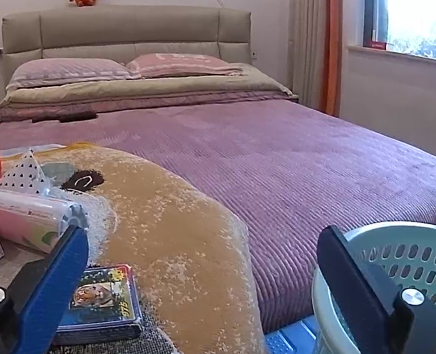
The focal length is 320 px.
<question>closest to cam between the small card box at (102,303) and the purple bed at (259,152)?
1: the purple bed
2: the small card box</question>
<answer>2</answer>
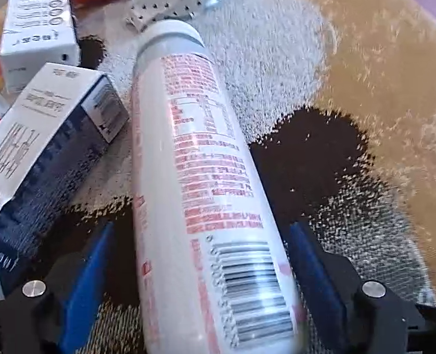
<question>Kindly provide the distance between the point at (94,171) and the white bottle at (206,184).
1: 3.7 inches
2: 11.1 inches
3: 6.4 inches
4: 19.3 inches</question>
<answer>1</answer>
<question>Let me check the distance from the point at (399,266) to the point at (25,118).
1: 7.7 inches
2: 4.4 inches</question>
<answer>1</answer>
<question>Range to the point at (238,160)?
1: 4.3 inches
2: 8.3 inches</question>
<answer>1</answer>
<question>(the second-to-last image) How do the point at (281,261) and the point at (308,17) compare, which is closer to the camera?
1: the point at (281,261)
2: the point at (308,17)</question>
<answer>1</answer>
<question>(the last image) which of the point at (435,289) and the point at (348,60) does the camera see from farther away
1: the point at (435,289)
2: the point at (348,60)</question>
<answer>2</answer>
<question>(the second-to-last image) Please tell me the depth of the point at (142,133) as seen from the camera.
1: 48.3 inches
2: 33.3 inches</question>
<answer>1</answer>
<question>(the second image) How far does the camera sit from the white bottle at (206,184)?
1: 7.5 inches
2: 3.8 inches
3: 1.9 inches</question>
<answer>2</answer>
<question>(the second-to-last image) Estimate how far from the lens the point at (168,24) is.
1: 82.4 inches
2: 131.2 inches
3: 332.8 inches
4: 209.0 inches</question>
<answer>1</answer>
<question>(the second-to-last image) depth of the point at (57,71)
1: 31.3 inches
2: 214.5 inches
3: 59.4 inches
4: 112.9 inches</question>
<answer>3</answer>
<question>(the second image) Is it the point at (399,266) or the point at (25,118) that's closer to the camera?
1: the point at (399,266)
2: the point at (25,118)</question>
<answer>1</answer>
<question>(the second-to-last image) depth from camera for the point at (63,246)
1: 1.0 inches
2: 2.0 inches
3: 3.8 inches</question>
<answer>3</answer>
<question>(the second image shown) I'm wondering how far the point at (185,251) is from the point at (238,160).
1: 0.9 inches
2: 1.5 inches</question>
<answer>2</answer>
